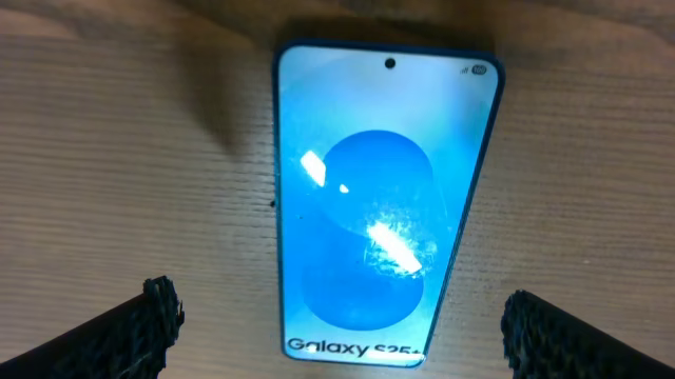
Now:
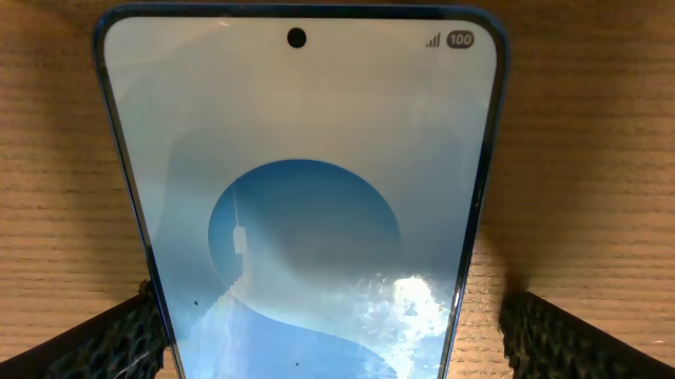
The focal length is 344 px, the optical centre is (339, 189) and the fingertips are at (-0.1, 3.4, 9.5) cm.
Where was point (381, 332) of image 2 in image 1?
[414, 241]
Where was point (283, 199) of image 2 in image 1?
[366, 155]
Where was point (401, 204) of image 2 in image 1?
[434, 158]
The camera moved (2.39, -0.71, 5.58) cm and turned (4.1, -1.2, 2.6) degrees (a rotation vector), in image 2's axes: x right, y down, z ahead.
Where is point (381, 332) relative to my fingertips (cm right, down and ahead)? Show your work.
Same point in image 1: (414, 241)
Lens distortion: small
Without the rotation = (414, 241) rotated by (-4.1, 1.2, -2.6) degrees = (426, 263)
Shift in y = 263 − 332 = -69 px
Pixels from centre = 263 − 189 = 74 px
Depth = (focal length × move down − pixels from centre × move ahead) ÷ shift = (344 × (-0.71) − 74 × 5.58) ÷ (-69) = (-244.24 − 412.92) ÷ (-69) = -657.16 ÷ (-69) = 9.5 cm
Right of the camera = (x − centre x) × depth ÷ focal length = (381 − 339) × 9.5 ÷ 344 = 1.2 cm
Down from the camera = (y − centre y) × depth ÷ focal length = (332 − 189) × 9.5 ÷ 344 = 3.9 cm
Offset = (right, down, depth) − fingertips = (1.2, 3.9, 9.5) − (-0.1, 3.4, 9.5) = (1.3, 0.5, 0.0) cm
If I closed now, would that point be between the fingertips? yes
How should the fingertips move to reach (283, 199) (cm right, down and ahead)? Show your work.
Same point in image 1: (366, 155)
Lens distortion: small
Without the rotation = (366, 155) rotated by (-4.1, 1.2, -2.6) degrees = (372, 178)
Shift in x = 372 − 283 = 89 px
Pixels from centre = 372 − 339 = 33 px
Depth = (focal length × move right − pixels from centre × move ahead) ÷ shift = (344 × 2.39 − 33 × 5.58) ÷ 89 = (822.16 − 184.14) ÷ 89 = 638.02 ÷ 89 = 7.2 cm
Right of the camera = (x − centre x) × depth ÷ focal length = (283 − 339) × 7.2 ÷ 344 = -1.2 cm
Down from the camera = (y − centre y) × depth ÷ focal length = (199 − 189) × 7.2 ÷ 344 = 0.2 cm
Offset = (right, down, depth) − fingertips = (-1.2, 0.2, 7.2) − (-0.1, 3.4, 9.5) = (-1.1, -3.2, -2.3) cm
If I closed now, would that point be between the fingertips? no
